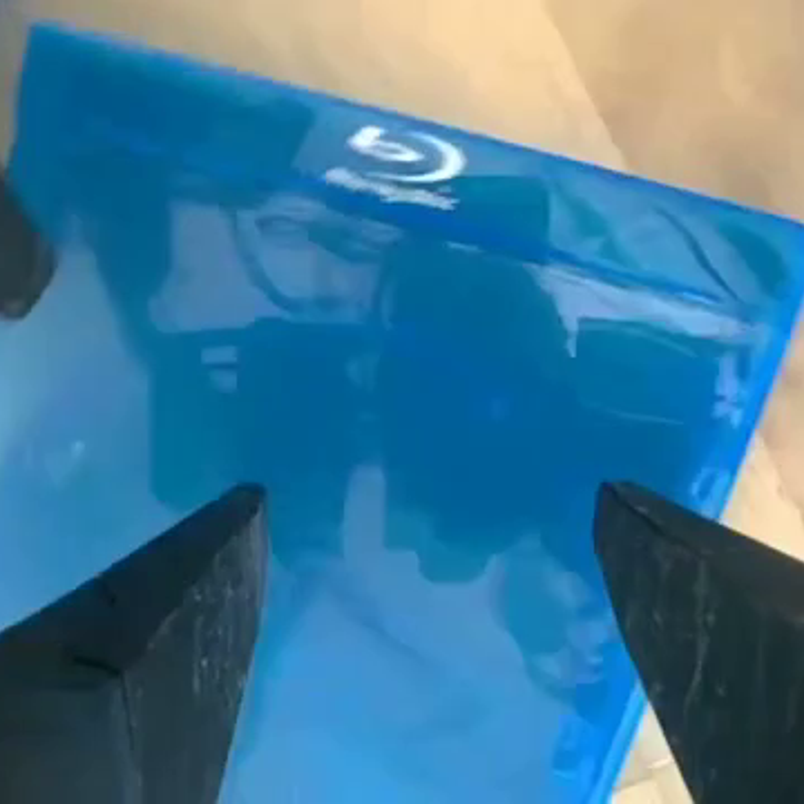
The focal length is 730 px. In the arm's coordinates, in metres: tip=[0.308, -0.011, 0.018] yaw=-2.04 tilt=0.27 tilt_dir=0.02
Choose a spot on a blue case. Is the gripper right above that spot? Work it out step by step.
Blue case: at (385, 403)
Spot straight below the gripper: (434, 489)
Offset right in the image: about -0.009 m
Offset up in the image: about 0.016 m
Image right, in the arm's axes = (cos(yaw), sin(yaw)) = (cos(-2.04), sin(-2.04)) = (-0.452, -0.892)
Image up, in the arm's axes = (-sin(yaw), cos(yaw)) = (0.892, -0.452)
Move = offset right * image right + offset up * image up = -0.009 * (-0.452, -0.892) + 0.016 * (0.892, -0.452) = (0.018, 0.001) m
New position = tip + move = (0.308, -0.011) + (0.018, 0.001) = (0.326, -0.010) m
Distance to move = sqrt(0.018^2 + 0.001^2) = 0.018 m
Lined up (within 0.02 m)? 0.018 < 0.02, so yes
